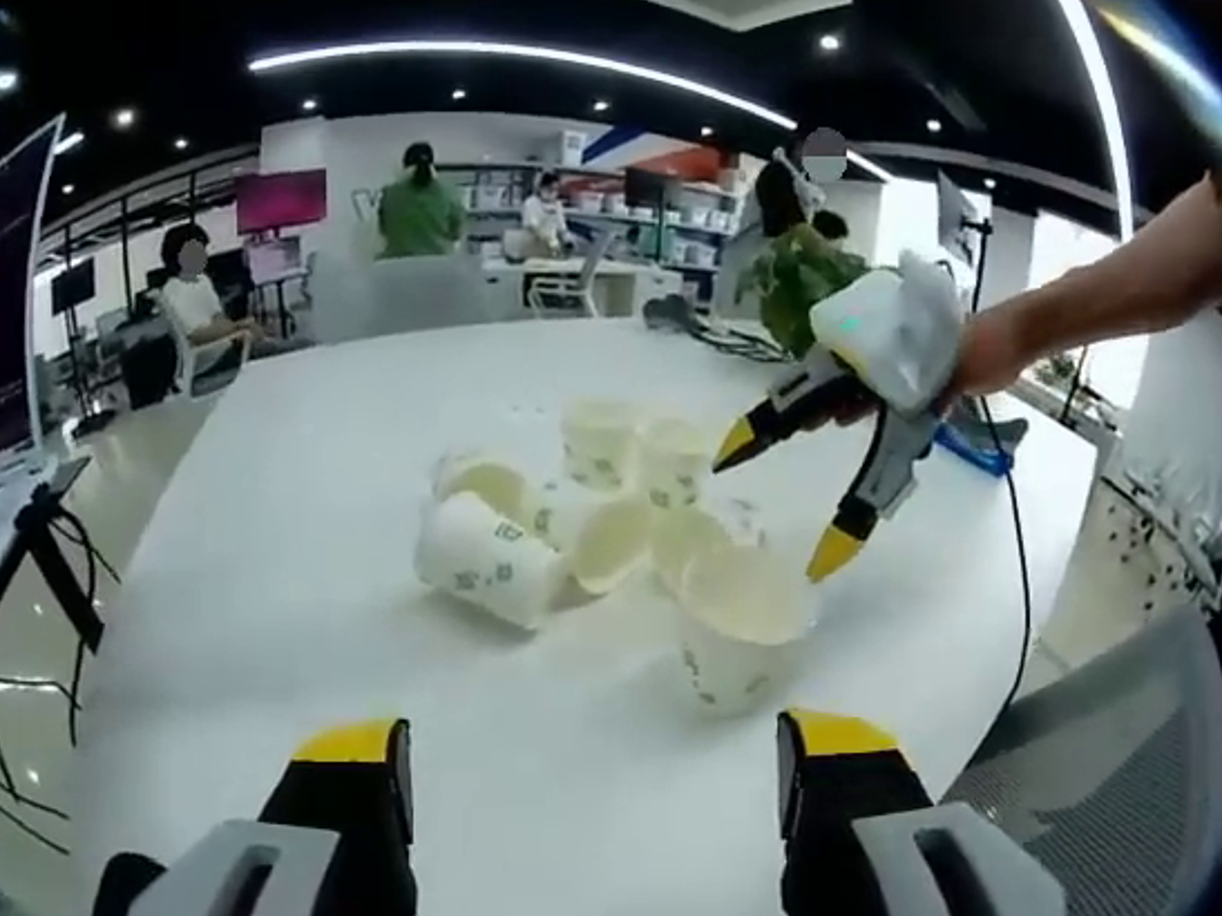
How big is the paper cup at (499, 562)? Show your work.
True size ≈ 9.5 cm
Edge pixels: (423, 524), (556, 591)
Apparent size = √((556 - 423)² + (591 - 524)²) = 149 px
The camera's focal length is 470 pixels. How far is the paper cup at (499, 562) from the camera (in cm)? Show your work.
Depth = focal length · true size / apparent size = 470 · 9.5 / 149 = 30.0 cm
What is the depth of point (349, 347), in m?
0.899
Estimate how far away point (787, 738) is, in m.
0.095
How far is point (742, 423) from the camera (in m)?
0.324
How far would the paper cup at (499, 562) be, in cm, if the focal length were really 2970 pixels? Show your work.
Depth = focal length · true size / apparent size = 2970 · 9.5 / 149 = 189.4 cm
